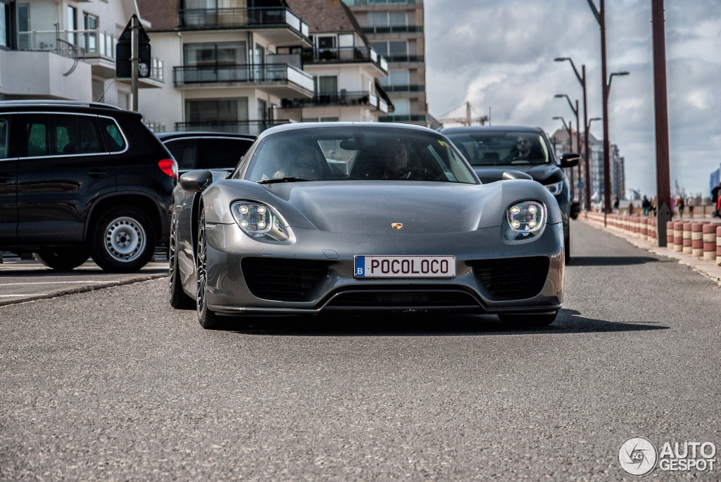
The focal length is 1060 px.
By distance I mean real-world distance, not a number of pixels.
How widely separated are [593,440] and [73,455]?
1692 mm

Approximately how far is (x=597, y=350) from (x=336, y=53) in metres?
67.1

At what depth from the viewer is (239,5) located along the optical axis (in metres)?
53.5

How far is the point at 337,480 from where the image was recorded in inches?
120

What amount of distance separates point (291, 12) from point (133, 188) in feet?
147

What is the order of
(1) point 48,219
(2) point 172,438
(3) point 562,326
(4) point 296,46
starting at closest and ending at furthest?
(2) point 172,438 < (3) point 562,326 < (1) point 48,219 < (4) point 296,46

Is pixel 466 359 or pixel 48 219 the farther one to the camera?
pixel 48 219

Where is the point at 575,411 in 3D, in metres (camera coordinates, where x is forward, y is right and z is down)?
(3.98, 0.81, 0.64)

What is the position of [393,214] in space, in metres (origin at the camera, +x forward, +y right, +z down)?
(6.04, 0.19, -0.15)

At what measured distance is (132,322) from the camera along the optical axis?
689cm

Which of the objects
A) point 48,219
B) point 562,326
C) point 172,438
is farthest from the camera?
point 48,219

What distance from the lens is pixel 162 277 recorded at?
1091cm

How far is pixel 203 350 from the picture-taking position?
5.55m

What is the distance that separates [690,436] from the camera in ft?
11.6

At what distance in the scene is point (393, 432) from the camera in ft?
12.0

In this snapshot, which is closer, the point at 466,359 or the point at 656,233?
the point at 466,359

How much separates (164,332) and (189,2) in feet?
162

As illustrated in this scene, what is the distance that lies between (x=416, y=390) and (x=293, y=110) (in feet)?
208

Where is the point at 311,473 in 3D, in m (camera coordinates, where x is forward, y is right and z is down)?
(3.12, -0.14, 0.69)

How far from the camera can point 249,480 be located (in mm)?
3039

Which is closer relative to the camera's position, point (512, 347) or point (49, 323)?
point (512, 347)

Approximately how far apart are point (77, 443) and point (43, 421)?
0.40m

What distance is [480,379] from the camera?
466cm
